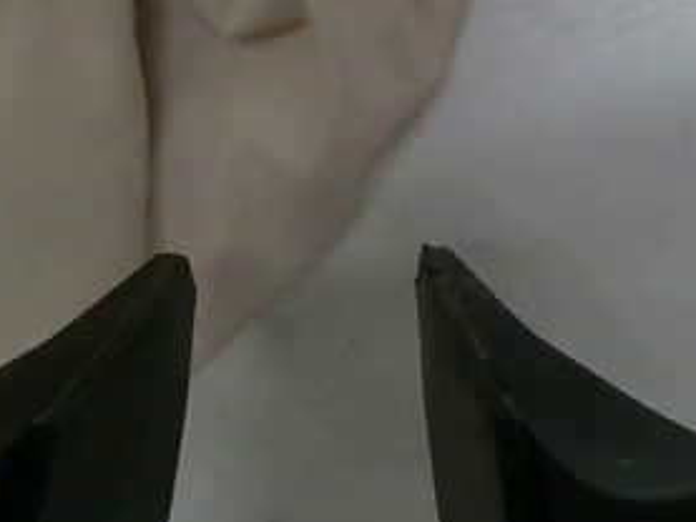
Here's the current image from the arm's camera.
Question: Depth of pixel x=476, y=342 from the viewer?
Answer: about 10.4 cm

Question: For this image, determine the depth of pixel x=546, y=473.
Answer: about 7.1 cm

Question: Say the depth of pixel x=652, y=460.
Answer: about 7.4 cm

